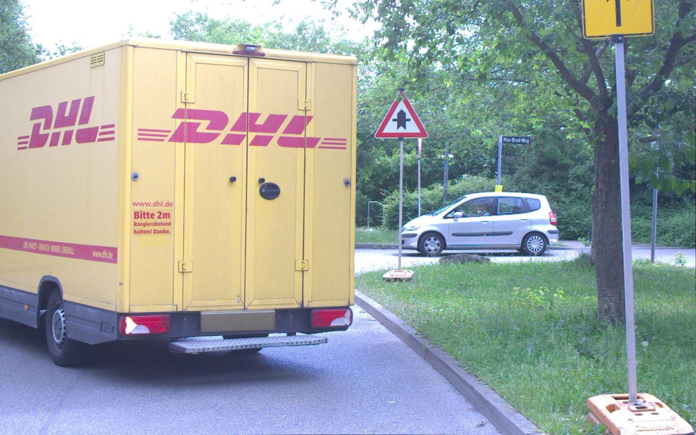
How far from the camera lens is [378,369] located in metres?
10.8

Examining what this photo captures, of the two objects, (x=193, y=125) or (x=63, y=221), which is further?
(x=63, y=221)

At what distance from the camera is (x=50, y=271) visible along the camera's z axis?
11046 mm

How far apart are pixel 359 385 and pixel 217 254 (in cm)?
159

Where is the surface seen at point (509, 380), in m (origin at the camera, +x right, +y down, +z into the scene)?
(1.21, 1.23, 9.17)

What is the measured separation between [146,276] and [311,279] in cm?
140

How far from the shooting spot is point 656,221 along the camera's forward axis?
34.3 meters

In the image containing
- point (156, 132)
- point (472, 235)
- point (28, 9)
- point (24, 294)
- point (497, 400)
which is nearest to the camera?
point (497, 400)

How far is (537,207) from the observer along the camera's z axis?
3066cm

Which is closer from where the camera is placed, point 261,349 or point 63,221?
point 261,349

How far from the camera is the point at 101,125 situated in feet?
32.2

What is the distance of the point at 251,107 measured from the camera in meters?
9.67

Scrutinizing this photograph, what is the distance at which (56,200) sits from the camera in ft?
35.6

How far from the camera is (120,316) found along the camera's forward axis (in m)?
9.35

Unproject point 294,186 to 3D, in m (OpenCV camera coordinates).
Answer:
(-0.40, -0.21, 9.89)

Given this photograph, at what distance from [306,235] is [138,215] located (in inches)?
55.7

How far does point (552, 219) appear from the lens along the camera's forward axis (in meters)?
29.3

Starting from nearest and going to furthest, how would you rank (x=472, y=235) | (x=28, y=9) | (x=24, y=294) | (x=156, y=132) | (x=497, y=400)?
(x=497, y=400) < (x=156, y=132) < (x=24, y=294) < (x=472, y=235) < (x=28, y=9)

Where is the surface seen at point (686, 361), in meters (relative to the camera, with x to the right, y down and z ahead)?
(2.67, 1.15, 9.74)

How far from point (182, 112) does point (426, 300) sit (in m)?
7.29

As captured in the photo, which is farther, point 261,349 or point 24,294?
point 24,294

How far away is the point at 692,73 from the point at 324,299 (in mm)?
6251

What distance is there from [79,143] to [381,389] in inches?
126
